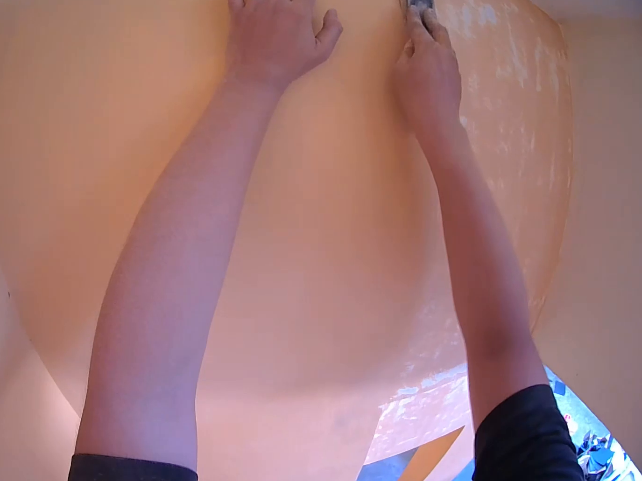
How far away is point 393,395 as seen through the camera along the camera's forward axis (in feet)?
1.527

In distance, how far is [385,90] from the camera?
28.1 centimetres

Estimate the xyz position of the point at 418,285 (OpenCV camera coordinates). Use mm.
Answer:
(142, 65, 395)

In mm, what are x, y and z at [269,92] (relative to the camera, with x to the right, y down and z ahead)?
(-39, -121, 210)

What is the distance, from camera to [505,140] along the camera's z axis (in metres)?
0.352

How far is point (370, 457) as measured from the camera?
0.661 m

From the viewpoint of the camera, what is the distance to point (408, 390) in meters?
0.473

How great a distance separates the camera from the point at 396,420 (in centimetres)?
60.4

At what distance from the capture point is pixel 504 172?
1.205ft

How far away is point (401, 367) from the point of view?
44.2cm

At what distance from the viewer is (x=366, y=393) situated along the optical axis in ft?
1.467
